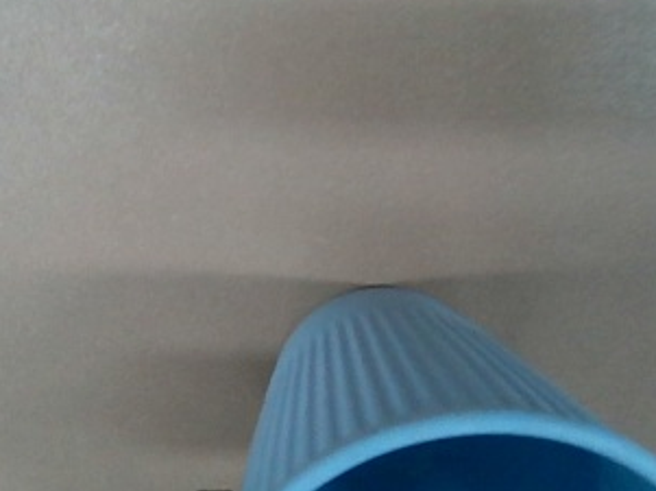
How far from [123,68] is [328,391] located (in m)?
0.101

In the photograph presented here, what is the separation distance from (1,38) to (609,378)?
0.176 metres

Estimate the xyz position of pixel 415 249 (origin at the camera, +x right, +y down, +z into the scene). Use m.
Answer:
(0.022, 0.001, 0.215)

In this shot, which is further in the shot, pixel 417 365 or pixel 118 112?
pixel 118 112

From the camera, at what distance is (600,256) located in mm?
218

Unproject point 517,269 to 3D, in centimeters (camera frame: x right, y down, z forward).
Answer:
(4.8, 0.6, 21.7)

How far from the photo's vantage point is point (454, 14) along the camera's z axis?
7.96 inches

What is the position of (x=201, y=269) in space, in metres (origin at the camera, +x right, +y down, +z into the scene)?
(-0.032, 0.006, 0.213)

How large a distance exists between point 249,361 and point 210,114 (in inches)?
2.51

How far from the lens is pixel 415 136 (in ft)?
0.683

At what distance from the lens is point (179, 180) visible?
207 mm

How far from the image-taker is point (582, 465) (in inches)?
7.19

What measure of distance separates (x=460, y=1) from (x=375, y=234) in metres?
0.059

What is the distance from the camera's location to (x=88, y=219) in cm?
20.8

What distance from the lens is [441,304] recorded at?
211 mm

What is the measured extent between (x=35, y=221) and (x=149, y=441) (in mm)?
65

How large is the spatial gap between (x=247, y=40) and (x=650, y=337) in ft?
0.421

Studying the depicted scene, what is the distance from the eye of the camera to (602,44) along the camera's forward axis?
0.676 feet

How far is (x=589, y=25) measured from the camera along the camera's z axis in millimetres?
205

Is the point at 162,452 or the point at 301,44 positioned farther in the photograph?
the point at 162,452

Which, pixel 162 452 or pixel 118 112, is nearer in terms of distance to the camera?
pixel 118 112

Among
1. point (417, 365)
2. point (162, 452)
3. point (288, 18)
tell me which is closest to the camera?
point (417, 365)

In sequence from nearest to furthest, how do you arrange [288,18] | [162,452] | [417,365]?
[417,365] < [288,18] < [162,452]
